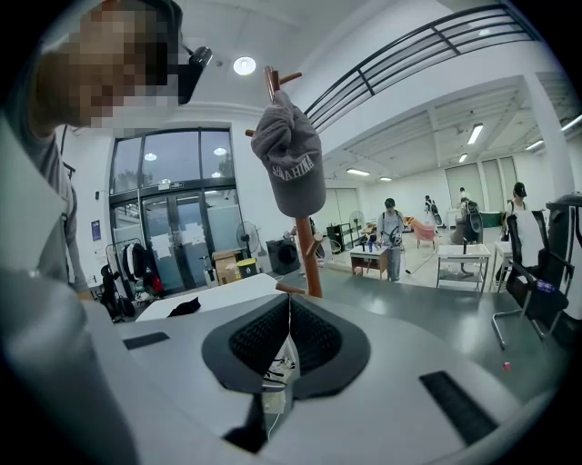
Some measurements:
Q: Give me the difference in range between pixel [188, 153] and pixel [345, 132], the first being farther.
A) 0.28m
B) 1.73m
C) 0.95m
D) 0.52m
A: C)
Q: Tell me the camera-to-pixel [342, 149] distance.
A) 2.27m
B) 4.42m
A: A)
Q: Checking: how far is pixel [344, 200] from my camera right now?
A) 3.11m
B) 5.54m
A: B)
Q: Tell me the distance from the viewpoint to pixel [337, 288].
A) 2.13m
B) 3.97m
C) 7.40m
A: A)
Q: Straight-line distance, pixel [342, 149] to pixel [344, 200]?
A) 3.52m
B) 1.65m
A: A)
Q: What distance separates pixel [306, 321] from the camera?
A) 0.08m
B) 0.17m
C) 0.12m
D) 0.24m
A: A)
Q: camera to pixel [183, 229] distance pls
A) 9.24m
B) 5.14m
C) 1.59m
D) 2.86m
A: D)
